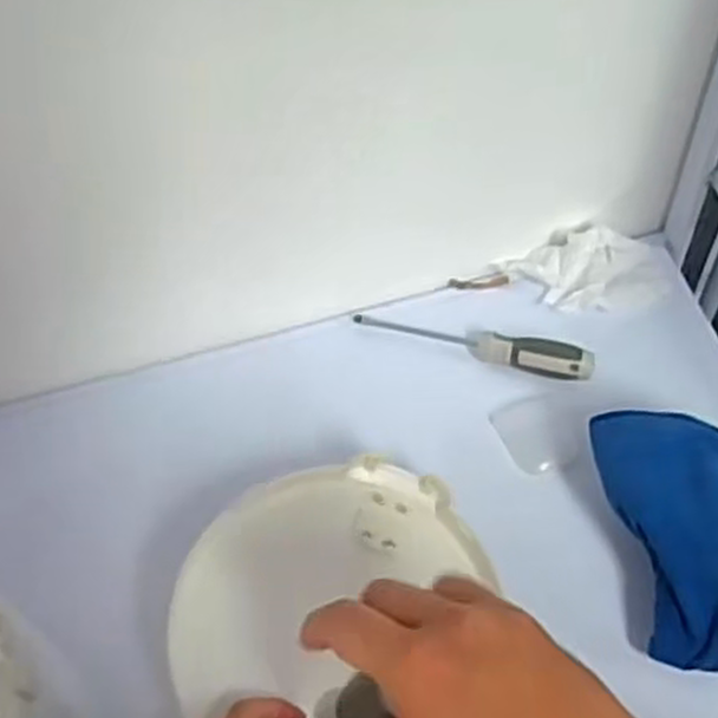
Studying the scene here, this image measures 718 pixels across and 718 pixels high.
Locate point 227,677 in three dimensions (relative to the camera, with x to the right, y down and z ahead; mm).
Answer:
(-75, 187, 561)

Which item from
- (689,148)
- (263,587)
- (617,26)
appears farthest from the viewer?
(689,148)

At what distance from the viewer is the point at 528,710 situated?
1.064 ft

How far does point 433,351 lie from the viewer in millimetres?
741

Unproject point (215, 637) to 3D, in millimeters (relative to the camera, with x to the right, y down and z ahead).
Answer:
(-83, 165, 568)

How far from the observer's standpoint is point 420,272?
78.4 cm

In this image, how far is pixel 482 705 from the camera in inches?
12.93

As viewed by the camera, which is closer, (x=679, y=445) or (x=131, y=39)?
(x=679, y=445)

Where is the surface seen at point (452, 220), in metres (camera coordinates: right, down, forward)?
(0.078, -0.111, 0.770)

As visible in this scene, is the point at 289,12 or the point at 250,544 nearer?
the point at 250,544

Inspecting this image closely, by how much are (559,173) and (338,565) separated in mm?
356

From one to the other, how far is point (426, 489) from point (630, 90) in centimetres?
32.7

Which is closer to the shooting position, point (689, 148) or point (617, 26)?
point (617, 26)

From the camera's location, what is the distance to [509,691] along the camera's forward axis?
32.9 cm

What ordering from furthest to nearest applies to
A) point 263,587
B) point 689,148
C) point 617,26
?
point 689,148
point 617,26
point 263,587

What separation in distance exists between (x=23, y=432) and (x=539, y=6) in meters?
0.490

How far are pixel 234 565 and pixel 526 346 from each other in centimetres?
27.5

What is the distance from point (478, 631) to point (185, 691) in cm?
26.2

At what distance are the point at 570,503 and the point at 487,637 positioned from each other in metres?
0.358

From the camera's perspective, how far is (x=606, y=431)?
2.024 feet

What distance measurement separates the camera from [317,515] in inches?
24.00

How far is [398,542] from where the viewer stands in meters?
0.621

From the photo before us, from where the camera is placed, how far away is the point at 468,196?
76.1cm
